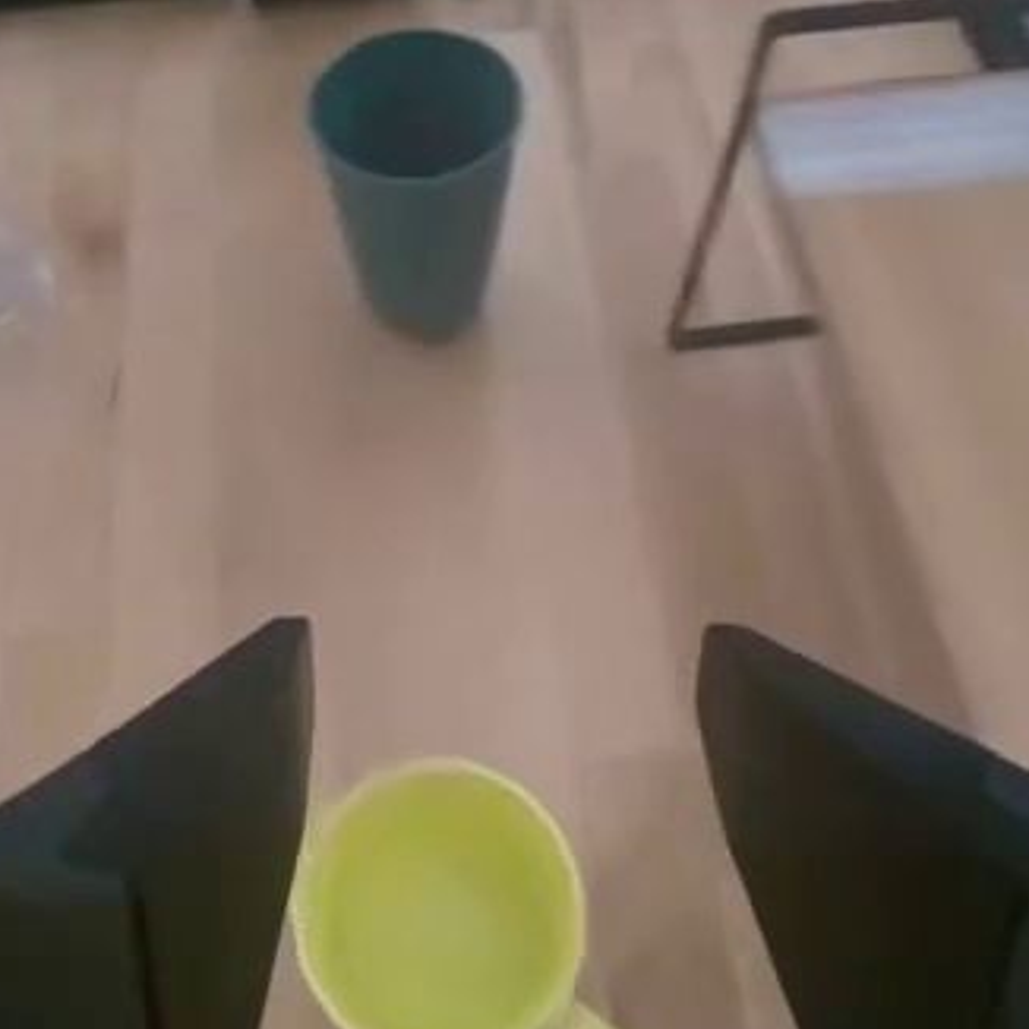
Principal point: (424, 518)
quick one: x, y, z of the teal-green cup from the camera in cm? axes x right, y up, z forward.
Answer:
(-0.2, 18.3, 44.2)
